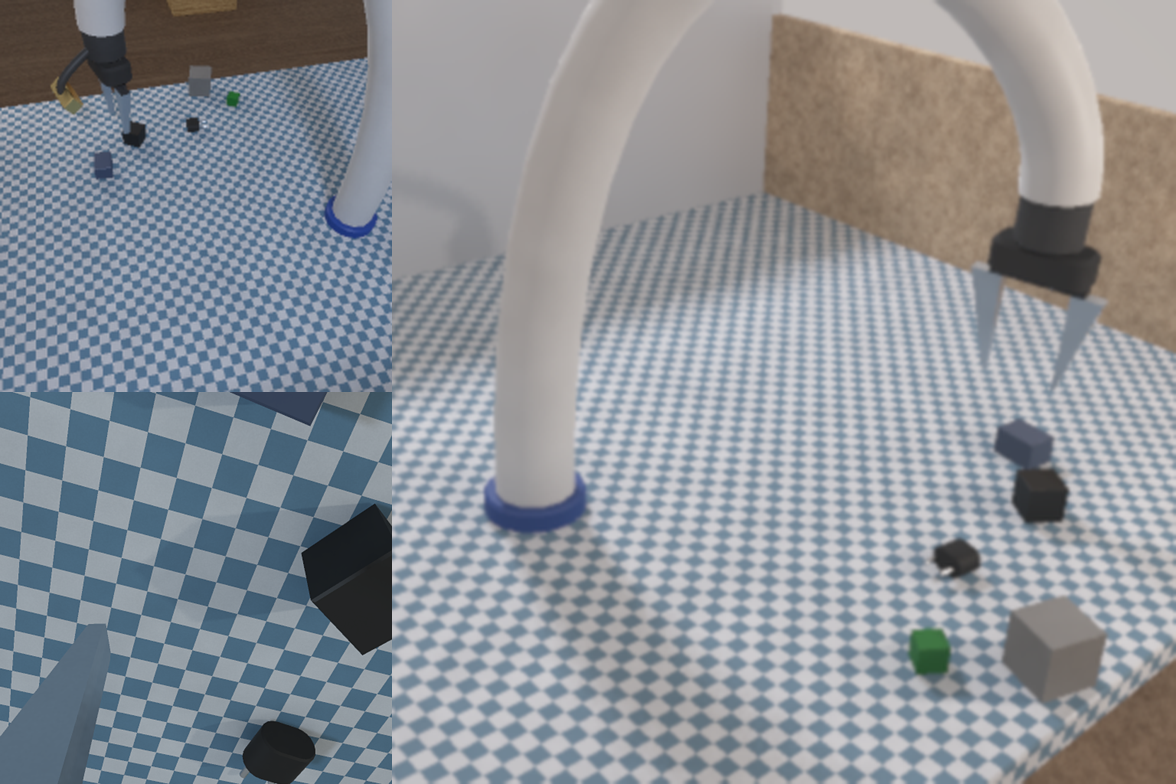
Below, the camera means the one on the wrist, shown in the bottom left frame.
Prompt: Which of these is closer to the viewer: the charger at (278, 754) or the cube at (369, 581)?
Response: the cube

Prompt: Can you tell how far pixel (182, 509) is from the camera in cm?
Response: around 20.9 cm

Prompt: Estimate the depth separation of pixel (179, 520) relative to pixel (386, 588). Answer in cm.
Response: around 3.2 cm

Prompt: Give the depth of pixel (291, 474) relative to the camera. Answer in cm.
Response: around 19.6 cm

